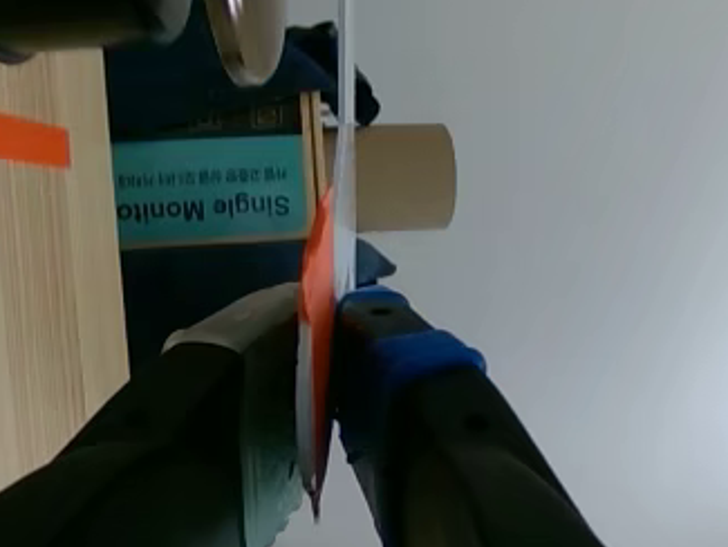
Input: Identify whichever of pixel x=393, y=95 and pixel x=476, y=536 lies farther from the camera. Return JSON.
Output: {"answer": "pixel x=393, y=95"}
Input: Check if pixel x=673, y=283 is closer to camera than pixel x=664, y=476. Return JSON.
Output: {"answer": true}
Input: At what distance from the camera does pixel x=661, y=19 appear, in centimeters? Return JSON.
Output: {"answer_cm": 107.6}
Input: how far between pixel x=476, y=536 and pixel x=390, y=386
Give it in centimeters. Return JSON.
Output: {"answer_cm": 2.9}
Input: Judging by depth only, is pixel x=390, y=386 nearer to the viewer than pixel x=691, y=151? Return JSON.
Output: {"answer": true}
